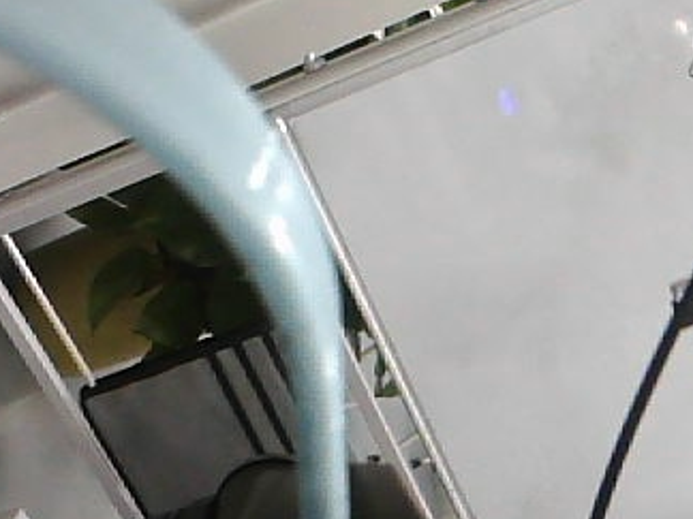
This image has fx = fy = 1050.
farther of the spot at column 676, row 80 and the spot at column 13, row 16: spot at column 676, row 80
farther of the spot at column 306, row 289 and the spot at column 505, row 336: spot at column 505, row 336
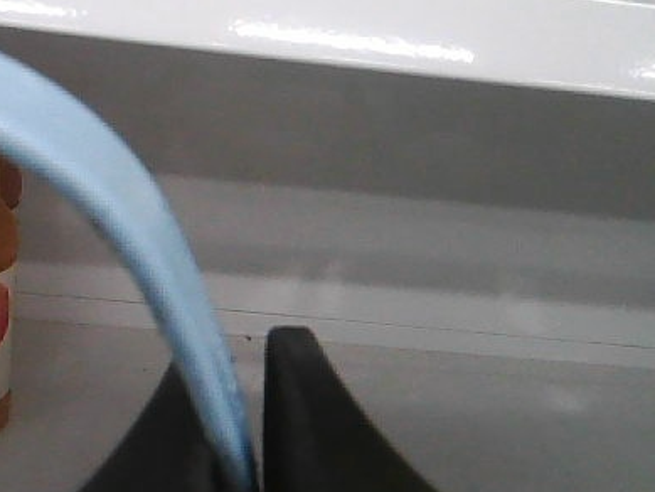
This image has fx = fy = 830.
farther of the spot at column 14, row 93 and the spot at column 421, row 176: spot at column 421, row 176
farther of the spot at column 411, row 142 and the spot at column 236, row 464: spot at column 411, row 142
